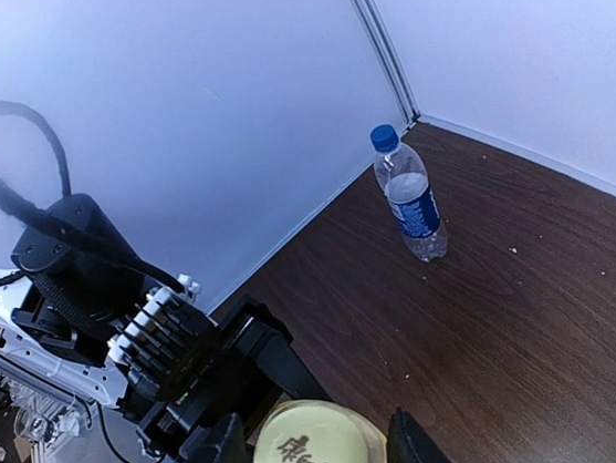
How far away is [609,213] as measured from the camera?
0.436 meters

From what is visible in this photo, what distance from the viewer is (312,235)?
71.3 centimetres

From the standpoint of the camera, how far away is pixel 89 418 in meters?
0.661

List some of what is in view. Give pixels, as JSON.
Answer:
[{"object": "yellow cap", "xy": [317, 453]}]

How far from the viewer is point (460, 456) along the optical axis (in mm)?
358

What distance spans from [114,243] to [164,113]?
440 mm

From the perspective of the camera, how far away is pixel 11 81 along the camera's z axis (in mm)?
403

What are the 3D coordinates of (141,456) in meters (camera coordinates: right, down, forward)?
(-0.303, 0.407, 0.549)

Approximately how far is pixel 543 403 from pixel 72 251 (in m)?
0.475

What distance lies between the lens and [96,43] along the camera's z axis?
1.492 ft

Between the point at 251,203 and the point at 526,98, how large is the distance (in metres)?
0.534

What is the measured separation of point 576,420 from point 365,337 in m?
0.313

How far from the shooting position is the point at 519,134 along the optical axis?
59.0cm

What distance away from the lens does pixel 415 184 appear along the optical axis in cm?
44.1

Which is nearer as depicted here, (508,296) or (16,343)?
(16,343)

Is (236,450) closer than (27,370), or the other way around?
(236,450)

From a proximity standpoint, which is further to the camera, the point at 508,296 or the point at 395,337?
the point at 395,337

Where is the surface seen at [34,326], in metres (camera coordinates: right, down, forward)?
(-0.208, 0.072, 0.227)
